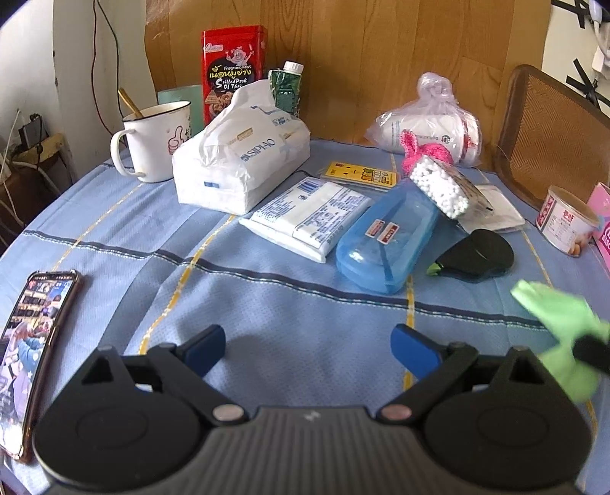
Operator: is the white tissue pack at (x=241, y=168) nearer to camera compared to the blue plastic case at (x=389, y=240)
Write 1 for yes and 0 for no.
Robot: 0
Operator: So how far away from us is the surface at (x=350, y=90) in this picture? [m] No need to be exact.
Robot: Depth: 0.43 m.
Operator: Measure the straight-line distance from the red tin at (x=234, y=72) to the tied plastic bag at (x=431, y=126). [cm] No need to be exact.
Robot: 29 cm
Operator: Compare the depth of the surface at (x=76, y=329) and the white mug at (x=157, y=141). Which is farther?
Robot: The white mug at (x=157, y=141) is deeper.
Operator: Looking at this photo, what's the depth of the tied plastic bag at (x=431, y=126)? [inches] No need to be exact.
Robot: The tied plastic bag at (x=431, y=126) sits about 14 in away.
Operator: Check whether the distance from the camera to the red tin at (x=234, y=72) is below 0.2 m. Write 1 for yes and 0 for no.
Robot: 0
